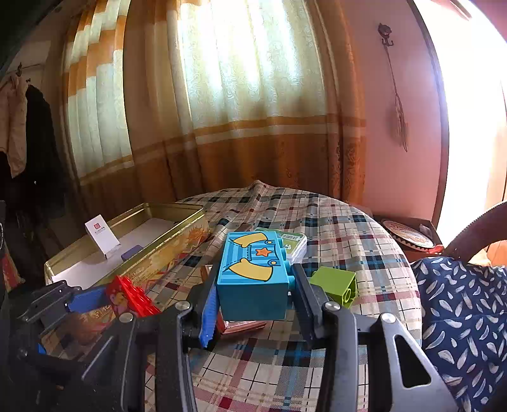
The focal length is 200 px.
width of the blue toy brick located at 253,279 in scene = 4 cm
closer to camera (the open tin located at 165,222 vs the red brick located at 131,296) = the red brick
nearer item, the green brick located at 336,284 vs the blue toy brick located at 253,279 = the blue toy brick
